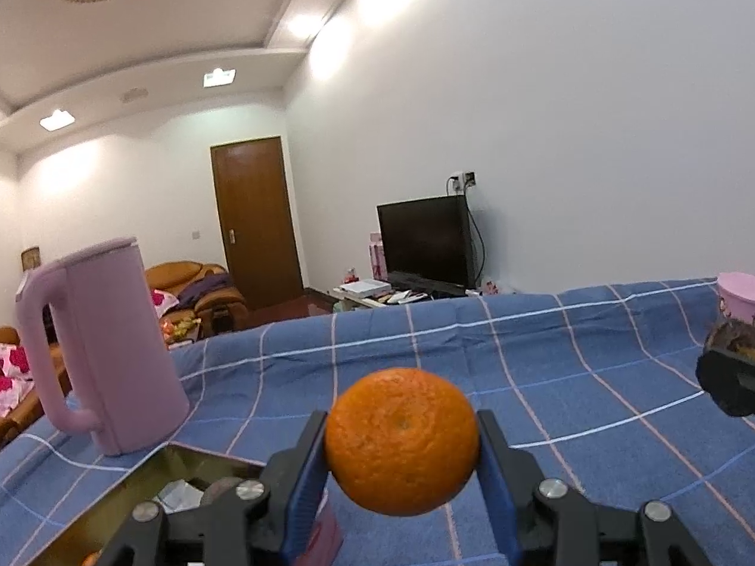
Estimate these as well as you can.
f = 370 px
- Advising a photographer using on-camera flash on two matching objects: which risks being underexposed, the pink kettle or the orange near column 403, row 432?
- The pink kettle
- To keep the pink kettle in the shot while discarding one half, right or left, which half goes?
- Right
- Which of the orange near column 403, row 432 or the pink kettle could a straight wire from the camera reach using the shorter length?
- The orange
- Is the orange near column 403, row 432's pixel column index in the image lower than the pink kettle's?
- No
